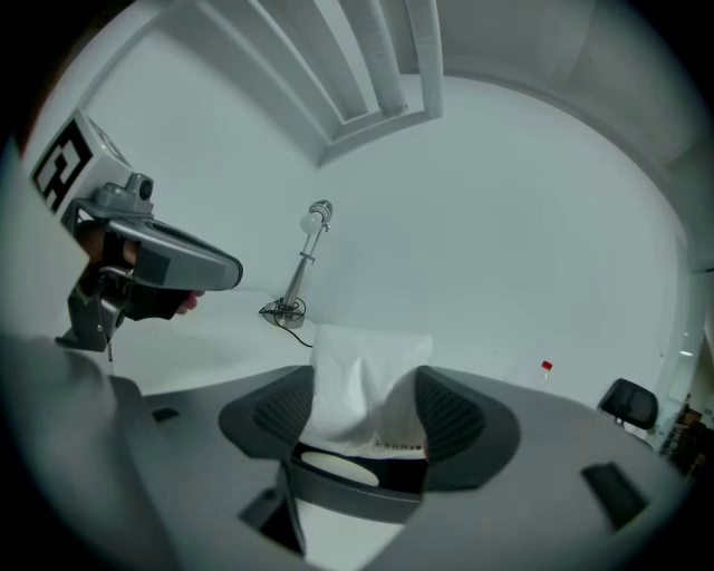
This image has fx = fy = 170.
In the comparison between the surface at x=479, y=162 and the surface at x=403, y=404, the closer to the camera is the surface at x=403, y=404.
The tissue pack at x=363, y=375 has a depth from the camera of 3.7 inches.
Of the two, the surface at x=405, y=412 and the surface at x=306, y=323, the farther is the surface at x=306, y=323.
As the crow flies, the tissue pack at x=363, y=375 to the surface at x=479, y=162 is 32.6 inches.
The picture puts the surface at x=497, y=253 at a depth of 18.7 inches.
